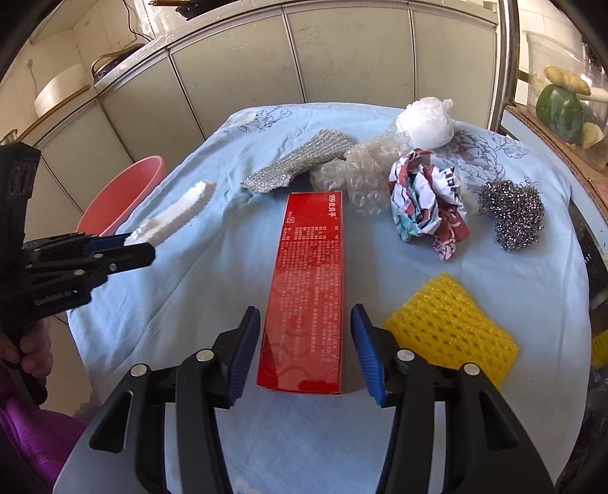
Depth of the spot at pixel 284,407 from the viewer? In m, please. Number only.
0.108

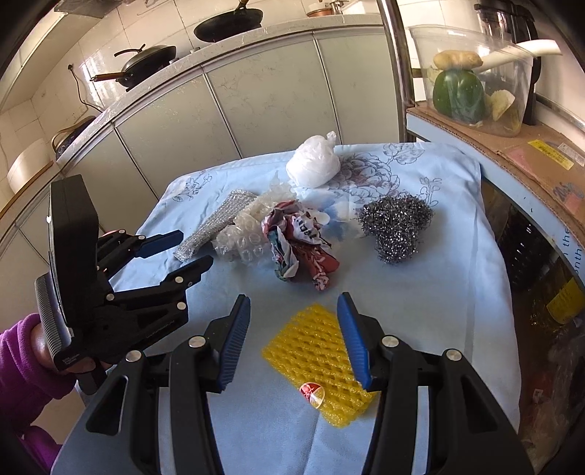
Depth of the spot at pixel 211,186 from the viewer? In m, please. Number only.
0.363

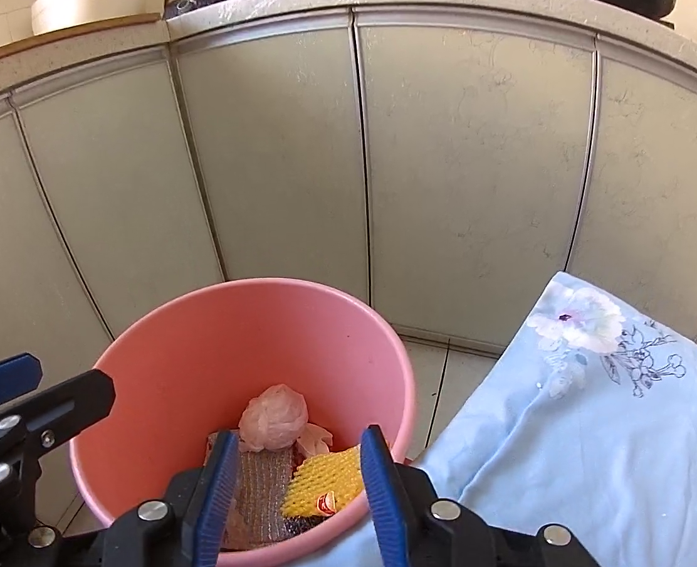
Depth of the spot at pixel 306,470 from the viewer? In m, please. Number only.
0.266

